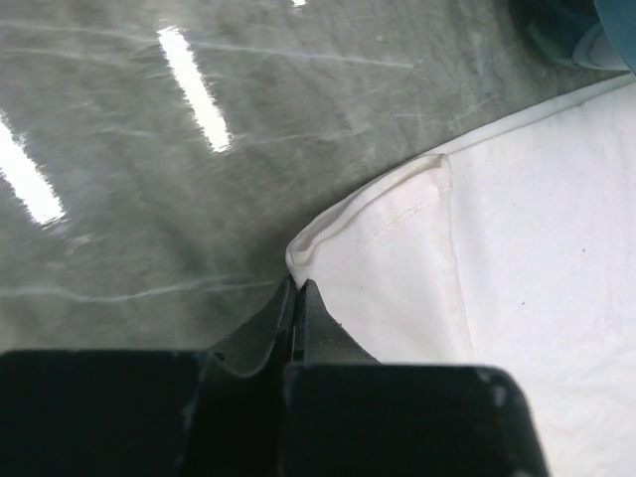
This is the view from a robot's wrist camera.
**Question:** Determine whether the surface at (377, 14) is located at a distance greater than 20 in from the camera. Reply YES or NO.
**Answer:** NO.

**Question:** Determine whether the surface at (20, 230) is located at a distance greater than 10 in from the camera. Reply YES or NO.
**Answer:** NO.

**Question:** Determine whether the surface at (568, 449) is located at a distance greater than 7.5 in from the camera. Reply YES or NO.
**Answer:** YES.

**Question:** Determine whether the surface at (166, 198) is located at a distance greater than 3 in from the camera. Reply YES or NO.
**Answer:** YES.

**Question:** Determine whether the surface at (460, 191) is located at a distance greater than 5.1 in from the camera. Reply YES or NO.
**Answer:** YES.

**Question:** Determine whether the surface at (39, 440) is located at a distance greater than 0.6 in from the camera. Reply YES or NO.
**Answer:** YES.

**Question:** Compute the norm of the vector from the surface at (166, 198) to the surface at (460, 191). I need it in inches.
**Answer:** 6.3

